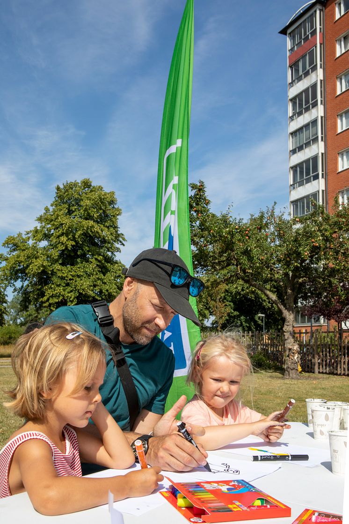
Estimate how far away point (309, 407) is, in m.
2.959
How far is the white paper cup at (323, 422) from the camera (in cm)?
276.6
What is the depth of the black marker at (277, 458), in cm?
219.5
